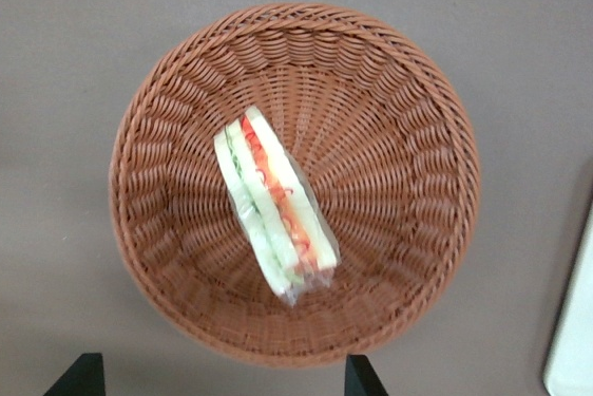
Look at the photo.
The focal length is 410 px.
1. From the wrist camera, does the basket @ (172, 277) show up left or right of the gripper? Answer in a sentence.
To center on the basket, the arm must translate left.
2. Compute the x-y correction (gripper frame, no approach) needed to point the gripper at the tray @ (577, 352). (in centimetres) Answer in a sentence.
In the gripper's own frame, pointing the fingers straight at the tray @ (577, 352) calls for a shift of 33.5 cm right and 11.1 cm down.
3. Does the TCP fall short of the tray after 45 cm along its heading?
no
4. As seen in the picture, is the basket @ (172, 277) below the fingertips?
No.
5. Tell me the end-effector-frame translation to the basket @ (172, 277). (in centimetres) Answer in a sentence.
Using the gripper's own axes, the move from the fingertips to the basket @ (172, 277) is 6.4 cm left, 2.5 cm down and 20.4 cm forward.
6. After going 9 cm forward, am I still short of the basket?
yes
